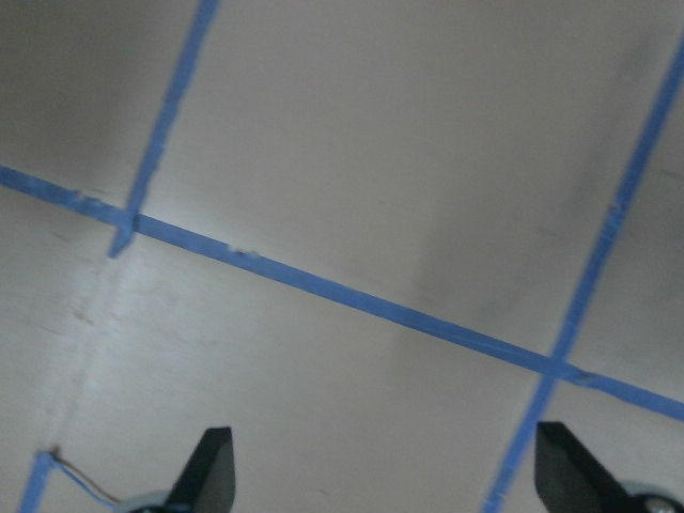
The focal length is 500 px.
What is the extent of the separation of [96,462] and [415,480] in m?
0.178

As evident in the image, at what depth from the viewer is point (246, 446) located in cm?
27.6

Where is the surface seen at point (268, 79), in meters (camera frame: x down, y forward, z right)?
(-0.093, 0.260, -0.040)

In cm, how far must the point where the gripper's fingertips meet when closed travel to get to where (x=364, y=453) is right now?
12.8

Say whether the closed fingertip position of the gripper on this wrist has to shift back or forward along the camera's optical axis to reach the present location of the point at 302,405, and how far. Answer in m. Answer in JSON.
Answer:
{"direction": "forward", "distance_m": 0.115}

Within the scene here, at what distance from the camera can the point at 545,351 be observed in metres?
0.274

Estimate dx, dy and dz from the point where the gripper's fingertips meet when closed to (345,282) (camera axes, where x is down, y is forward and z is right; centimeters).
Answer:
(-4.3, 10.9, -1.1)

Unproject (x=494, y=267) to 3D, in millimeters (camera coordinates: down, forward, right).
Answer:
(6, 270, 81)

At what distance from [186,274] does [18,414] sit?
0.123 meters

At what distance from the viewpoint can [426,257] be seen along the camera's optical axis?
0.882 ft

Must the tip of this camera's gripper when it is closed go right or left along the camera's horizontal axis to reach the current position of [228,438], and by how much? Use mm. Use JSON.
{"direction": "left", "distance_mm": 44}

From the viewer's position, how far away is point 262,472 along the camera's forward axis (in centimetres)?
27.8

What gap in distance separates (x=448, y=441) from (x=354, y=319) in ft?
0.287

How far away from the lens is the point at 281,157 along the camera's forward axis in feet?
0.865

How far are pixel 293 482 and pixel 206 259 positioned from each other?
0.134 metres

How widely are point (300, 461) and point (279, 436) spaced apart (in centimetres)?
1.8

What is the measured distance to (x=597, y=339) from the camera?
10.77 inches

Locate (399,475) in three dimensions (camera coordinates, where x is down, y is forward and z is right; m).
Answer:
(0.123, 0.279, 0.031)

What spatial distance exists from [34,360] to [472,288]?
9.57 inches

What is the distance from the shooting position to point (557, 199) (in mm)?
267

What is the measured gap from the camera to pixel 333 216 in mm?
266

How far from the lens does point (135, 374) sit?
273 millimetres
